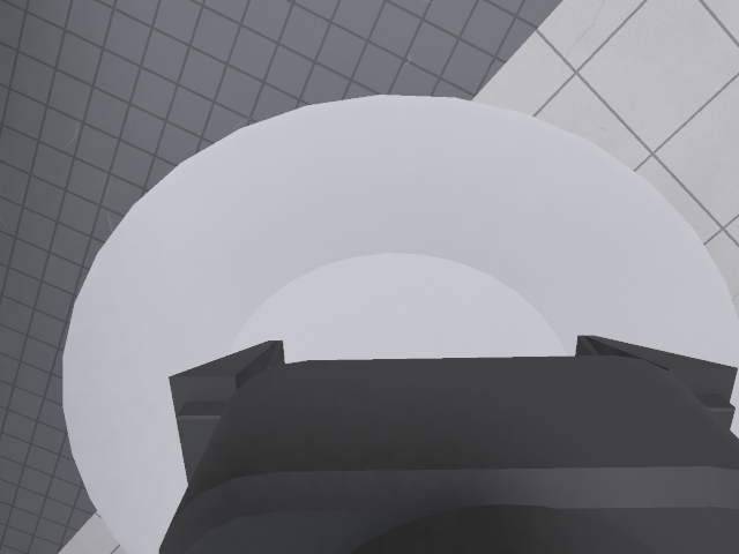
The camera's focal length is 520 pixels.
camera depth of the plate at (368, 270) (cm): 17.1
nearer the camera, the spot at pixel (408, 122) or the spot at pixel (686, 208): spot at pixel (408, 122)
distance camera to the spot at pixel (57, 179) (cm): 16.9
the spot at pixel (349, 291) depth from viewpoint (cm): 17.4
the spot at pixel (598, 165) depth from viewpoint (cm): 14.3
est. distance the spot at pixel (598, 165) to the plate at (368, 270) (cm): 7.4
